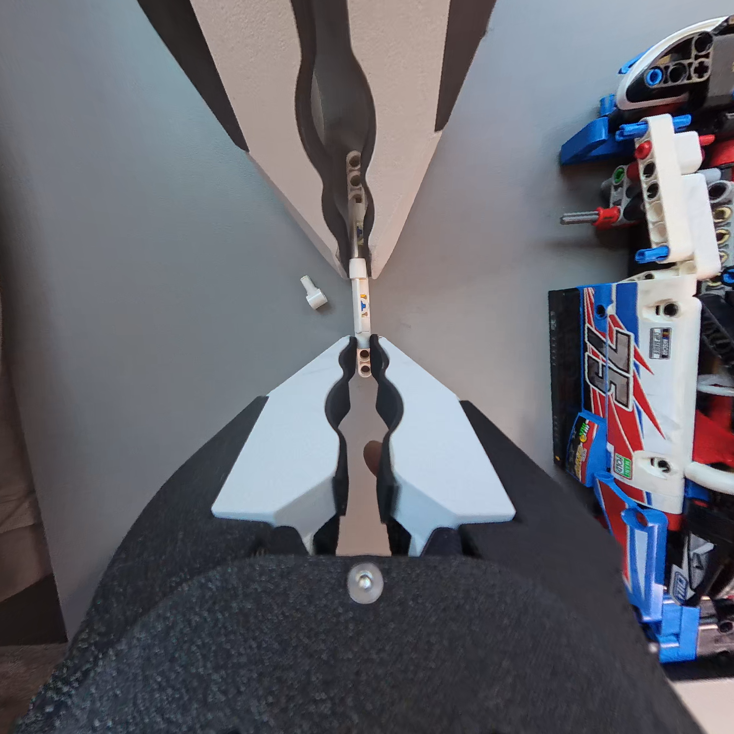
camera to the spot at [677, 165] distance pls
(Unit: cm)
11.3 cm
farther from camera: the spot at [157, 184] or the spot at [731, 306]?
the spot at [157, 184]
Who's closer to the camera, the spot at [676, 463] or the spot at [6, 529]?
the spot at [676, 463]
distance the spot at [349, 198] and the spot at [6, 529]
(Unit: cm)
26.4 cm
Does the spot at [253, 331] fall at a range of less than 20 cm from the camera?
yes
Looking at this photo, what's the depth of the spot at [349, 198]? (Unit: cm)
14.4 cm
